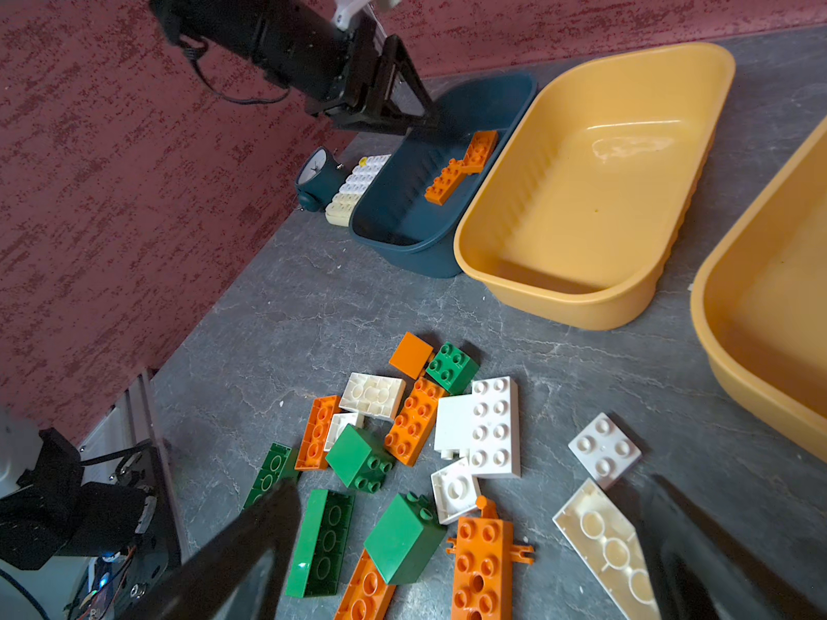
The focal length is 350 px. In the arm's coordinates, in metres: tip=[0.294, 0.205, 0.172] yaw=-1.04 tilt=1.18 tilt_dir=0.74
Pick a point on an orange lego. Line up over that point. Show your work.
Orange lego: at (406, 440)
Spot straight below the gripper: (576, 552)
Error right in the image ≈ -0.130 m
Error up in the image ≈ 0.077 m
Image right, in the arm's axes = (cos(yaw), sin(yaw)) = (cos(-1.04), sin(-1.04)) = (0.506, -0.862)
Image up, in the arm's axes = (-sin(yaw), cos(yaw)) = (0.862, 0.506)
Move = error right · image right + error up · image up = -0.130 · (0.506, -0.862) + 0.077 · (0.862, 0.506) = (0.001, 0.151) m
Target = tip + move = (0.294, 0.205) + (0.001, 0.151) = (0.295, 0.356) m
Distance to move = √(0.001² + 0.151²) = 0.151 m
Lined up before the move (within 0.02 m)? 0.151 ≥ 0.02, so no
